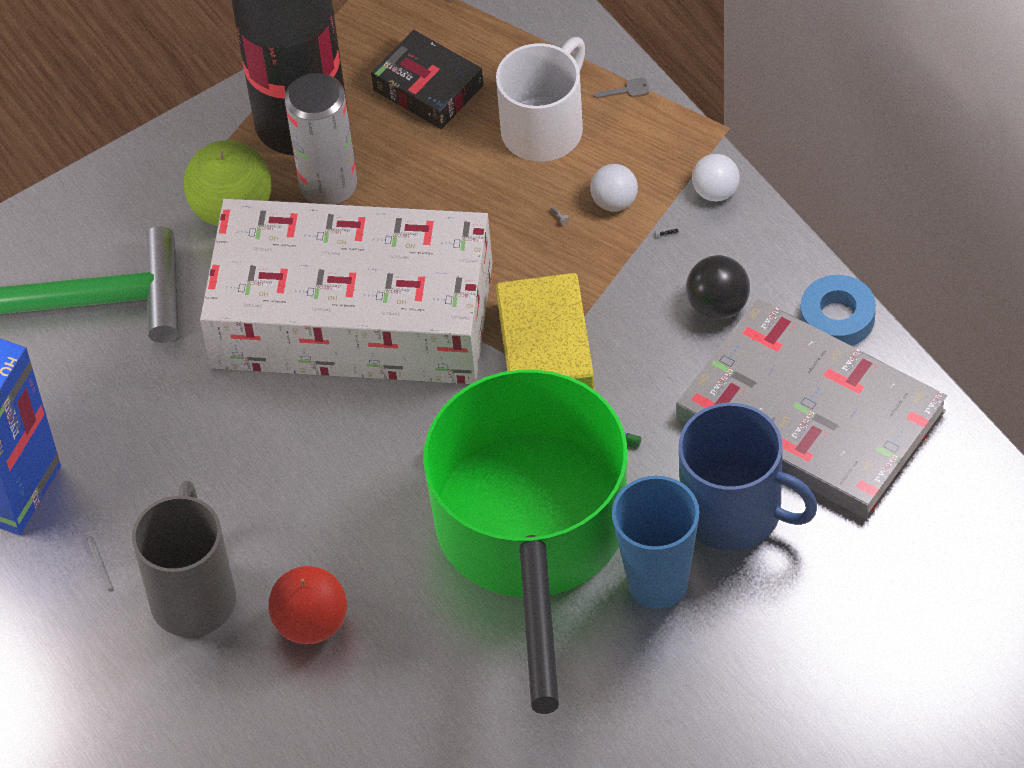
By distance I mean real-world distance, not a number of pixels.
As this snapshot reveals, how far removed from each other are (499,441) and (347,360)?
0.502 feet

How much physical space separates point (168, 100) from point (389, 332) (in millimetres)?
1146

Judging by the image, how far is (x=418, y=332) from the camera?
9.827 feet

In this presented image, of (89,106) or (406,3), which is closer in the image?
(406,3)

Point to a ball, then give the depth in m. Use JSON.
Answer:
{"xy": [715, 177], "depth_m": 3.119}

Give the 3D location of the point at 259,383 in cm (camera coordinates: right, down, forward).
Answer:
(-22.2, 0.0, 306.6)

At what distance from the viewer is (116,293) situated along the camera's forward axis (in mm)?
3104

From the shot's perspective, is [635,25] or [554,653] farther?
[635,25]

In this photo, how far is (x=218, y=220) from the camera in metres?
3.127

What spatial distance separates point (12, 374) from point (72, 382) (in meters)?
0.210

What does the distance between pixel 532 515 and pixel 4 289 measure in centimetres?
52.7

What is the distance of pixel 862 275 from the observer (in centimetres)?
374.6

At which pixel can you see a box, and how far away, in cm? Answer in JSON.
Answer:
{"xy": [427, 79], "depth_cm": 321.4}

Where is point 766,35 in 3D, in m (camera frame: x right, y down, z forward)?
(0.266, -0.364, 3.640)

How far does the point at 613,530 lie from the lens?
2.915 m

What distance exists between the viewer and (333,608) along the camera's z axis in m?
2.878

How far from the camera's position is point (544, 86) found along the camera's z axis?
321.2 centimetres

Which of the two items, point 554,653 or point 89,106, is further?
point 89,106

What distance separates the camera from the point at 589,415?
2.959 m
